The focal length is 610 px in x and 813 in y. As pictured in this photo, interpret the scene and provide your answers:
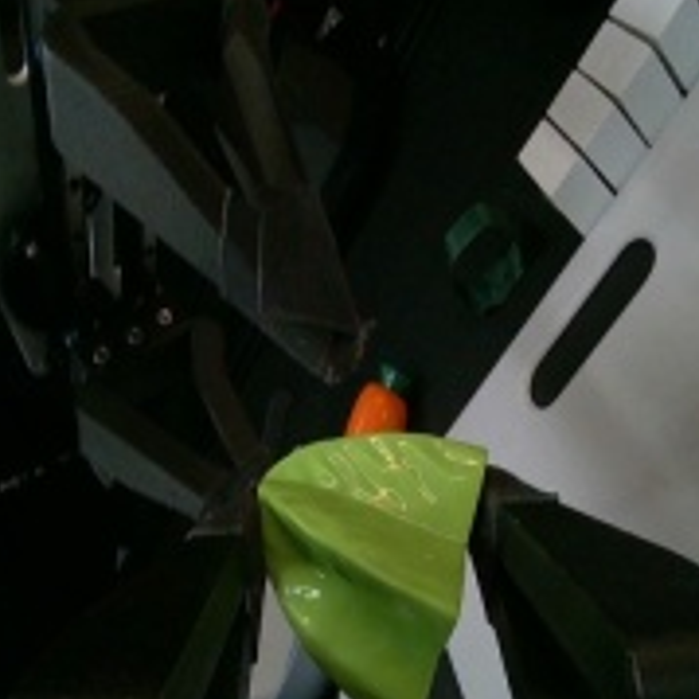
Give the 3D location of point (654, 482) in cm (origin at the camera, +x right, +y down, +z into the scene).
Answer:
(14.5, 4.7, 28.6)

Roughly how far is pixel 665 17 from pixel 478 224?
0.129m

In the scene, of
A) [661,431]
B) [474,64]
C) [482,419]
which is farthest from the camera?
[474,64]

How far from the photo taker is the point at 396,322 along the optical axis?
483 millimetres

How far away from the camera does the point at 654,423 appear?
0.296 m

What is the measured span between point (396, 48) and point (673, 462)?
432 mm

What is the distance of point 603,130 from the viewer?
337mm

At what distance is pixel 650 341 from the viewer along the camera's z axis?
312 mm

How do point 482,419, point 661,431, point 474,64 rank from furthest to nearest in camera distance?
point 474,64, point 482,419, point 661,431

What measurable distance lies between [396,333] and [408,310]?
0.053 feet

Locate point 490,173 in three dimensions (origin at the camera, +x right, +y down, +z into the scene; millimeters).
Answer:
(103, -97, 457)

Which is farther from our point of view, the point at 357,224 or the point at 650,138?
the point at 357,224

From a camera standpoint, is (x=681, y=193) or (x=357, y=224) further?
(x=357, y=224)

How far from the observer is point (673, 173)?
334mm

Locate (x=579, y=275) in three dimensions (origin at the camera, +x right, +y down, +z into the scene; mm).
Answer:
(135, -32, 359)

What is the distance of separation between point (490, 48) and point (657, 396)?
28.8 centimetres

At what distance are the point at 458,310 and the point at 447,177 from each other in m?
0.102

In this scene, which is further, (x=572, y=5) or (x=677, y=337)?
(x=572, y=5)

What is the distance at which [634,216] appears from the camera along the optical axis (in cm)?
34.3

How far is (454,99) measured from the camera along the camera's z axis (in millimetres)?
520

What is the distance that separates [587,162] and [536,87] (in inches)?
4.79

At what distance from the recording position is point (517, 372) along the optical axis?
371 millimetres

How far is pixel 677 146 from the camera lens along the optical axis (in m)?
0.336
